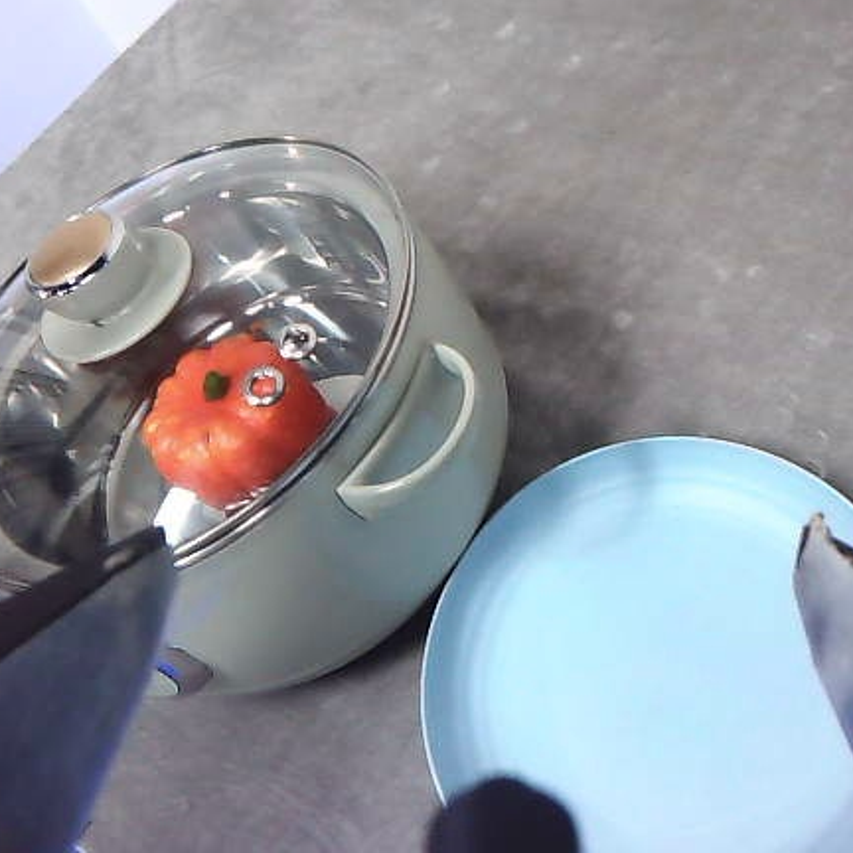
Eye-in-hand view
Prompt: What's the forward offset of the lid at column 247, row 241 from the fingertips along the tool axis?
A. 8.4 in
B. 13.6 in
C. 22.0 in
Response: B. 13.6 in

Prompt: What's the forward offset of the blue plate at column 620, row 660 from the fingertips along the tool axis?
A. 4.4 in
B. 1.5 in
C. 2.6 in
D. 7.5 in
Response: D. 7.5 in

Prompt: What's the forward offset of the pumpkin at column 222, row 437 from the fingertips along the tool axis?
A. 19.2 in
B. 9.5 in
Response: B. 9.5 in

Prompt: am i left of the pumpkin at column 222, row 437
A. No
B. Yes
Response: A. No

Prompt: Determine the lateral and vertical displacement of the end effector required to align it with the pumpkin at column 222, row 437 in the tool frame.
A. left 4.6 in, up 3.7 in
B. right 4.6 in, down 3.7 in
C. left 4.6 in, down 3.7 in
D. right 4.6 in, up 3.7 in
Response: C. left 4.6 in, down 3.7 in

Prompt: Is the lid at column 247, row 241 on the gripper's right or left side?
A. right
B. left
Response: B. left

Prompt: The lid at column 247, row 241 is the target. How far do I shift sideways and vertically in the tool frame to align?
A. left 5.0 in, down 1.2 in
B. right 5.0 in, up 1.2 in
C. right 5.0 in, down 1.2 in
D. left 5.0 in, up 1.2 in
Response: A. left 5.0 in, down 1.2 in

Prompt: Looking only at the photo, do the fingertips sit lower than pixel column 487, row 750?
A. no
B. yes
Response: A. no

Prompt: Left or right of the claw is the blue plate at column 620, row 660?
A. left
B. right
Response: B. right

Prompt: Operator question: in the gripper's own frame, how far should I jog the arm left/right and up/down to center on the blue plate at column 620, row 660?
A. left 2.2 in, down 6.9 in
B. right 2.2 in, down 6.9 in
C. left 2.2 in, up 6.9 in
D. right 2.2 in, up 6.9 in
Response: B. right 2.2 in, down 6.9 in

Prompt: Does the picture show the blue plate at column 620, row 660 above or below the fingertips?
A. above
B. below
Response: B. below

